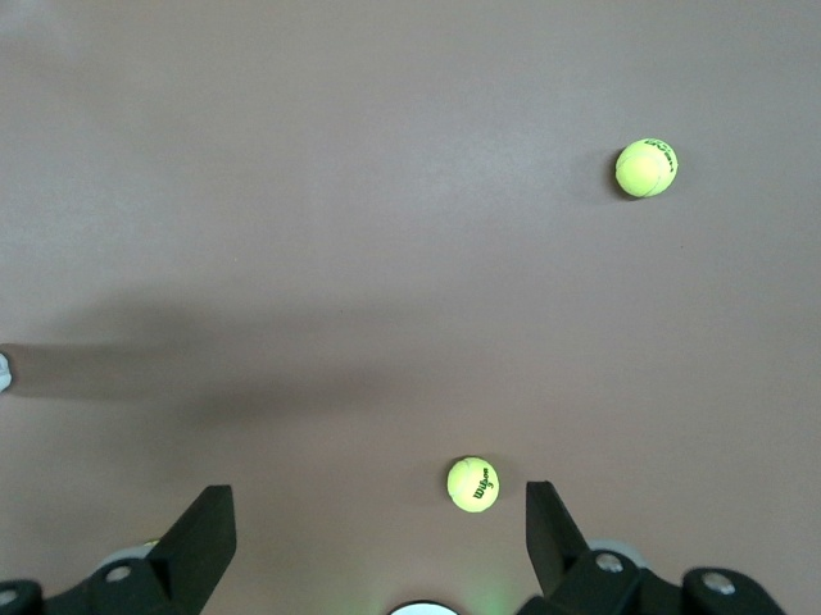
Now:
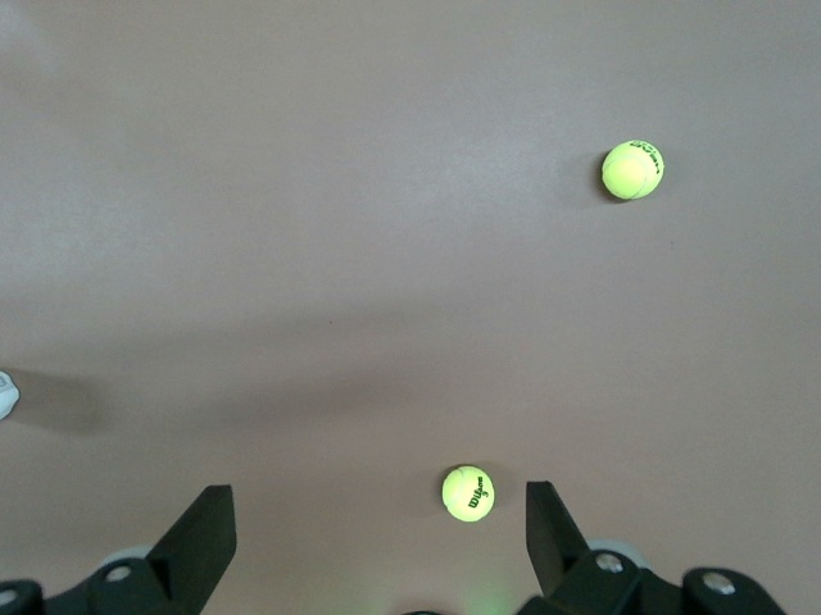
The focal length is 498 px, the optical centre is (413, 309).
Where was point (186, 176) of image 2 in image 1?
[202, 161]
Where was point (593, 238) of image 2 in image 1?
[604, 235]
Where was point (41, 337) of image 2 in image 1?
[52, 318]
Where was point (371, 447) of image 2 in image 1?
[377, 437]
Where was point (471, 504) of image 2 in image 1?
[476, 494]
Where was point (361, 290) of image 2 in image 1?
[372, 280]
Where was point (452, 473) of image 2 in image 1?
[457, 464]
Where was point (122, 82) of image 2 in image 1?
[140, 66]
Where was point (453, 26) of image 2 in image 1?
[472, 19]
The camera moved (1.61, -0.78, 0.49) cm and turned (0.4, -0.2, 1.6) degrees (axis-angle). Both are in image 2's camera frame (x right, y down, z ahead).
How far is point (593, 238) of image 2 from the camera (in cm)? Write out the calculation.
Match in image 1: (604, 235)
Lens distortion: small
With the camera's turn undone = (604, 235) rotated by (-0.4, 0.2, -1.6) degrees = (604, 233)
Parallax in x = 604 - 593 = 11 px
Pixels from centre = 604 - 413 = 191 px
Depth = (focal length * move right - pixels from centre * move ahead) / parallax = (498 * 1.61 - 191 * 0.49) / 11 = (801.78 - 93.59) / 11 = 708.19 / 11 = 64.4 cm
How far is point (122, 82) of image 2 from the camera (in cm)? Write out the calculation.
Match in image 1: (140, 66)
Lens distortion: small
With the camera's turn undone = (140, 66) rotated by (-0.4, 0.2, -1.6) degrees = (137, 78)
Parallax in x = 137 - 122 = 15 px
Pixels from centre = 137 - 413 = -276 px
Depth = (focal length * move right - pixels from centre * move ahead) / parallax = (498 * 1.61 - (-276) * 0.49) / 15 = (801.78 - (-135.24)) / 15 = 937.02 / 15 = 62.5 cm
